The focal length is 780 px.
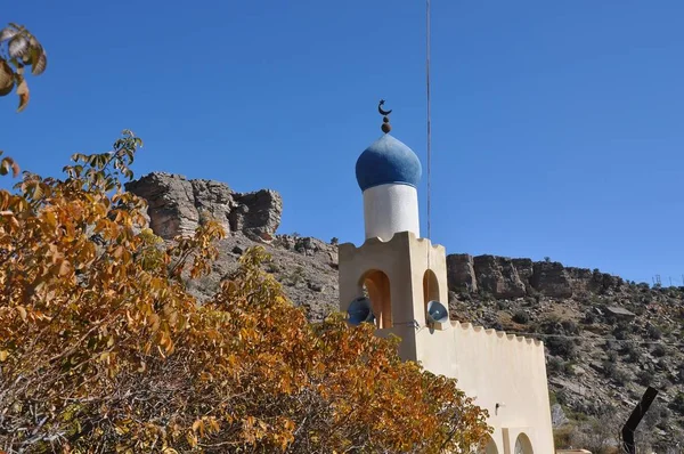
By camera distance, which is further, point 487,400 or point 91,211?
point 487,400

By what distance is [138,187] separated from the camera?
1907 inches

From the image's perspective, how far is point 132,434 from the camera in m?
4.30

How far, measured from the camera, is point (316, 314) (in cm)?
3244

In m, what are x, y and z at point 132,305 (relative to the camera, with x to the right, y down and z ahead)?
(-1.00, 0.37, 3.70)

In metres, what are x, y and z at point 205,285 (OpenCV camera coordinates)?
(-5.38, 2.32, 30.62)

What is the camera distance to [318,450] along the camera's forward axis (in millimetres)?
6102

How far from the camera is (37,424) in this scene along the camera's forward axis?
388cm

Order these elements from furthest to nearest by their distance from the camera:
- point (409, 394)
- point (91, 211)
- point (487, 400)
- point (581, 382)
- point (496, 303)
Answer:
point (496, 303)
point (581, 382)
point (487, 400)
point (409, 394)
point (91, 211)

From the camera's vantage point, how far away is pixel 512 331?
39938 millimetres

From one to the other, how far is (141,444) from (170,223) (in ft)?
141

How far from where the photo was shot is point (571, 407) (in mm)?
30891

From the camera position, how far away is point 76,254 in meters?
3.47

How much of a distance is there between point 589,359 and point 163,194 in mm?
26446

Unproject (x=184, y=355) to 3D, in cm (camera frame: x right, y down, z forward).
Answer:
(-103, 83, 504)

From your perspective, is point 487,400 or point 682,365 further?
point 682,365

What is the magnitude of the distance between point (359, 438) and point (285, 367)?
5.48 ft

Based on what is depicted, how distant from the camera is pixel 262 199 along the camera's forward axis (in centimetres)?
5212

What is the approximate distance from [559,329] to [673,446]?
15128 mm

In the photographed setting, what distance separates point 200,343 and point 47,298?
5.04ft

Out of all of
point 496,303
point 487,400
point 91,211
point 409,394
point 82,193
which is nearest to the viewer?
point 91,211

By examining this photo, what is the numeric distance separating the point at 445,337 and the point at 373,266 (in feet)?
4.30

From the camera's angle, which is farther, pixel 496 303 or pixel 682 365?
pixel 496 303
